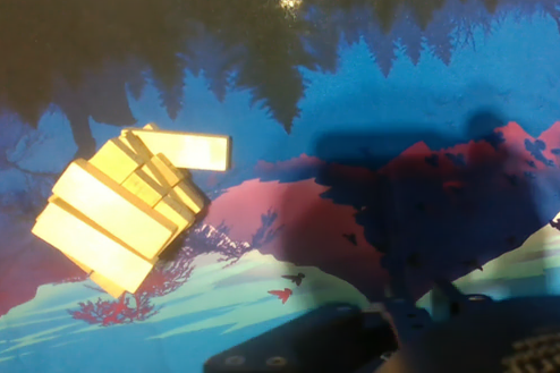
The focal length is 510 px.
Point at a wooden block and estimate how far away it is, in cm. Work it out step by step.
Location: (65, 229)
Opposite edges: (42, 212), (142, 279)
Apparent span = √((142 − 42)² + (279 − 212)²) = 120 px
True span ≈ 7.5 cm
Distance = focal length × true span ÷ apparent span = 510 × 7.5 ÷ 120 = 31.9 cm
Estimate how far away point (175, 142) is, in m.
0.382
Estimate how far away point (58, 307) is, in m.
0.434
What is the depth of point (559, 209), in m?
0.436
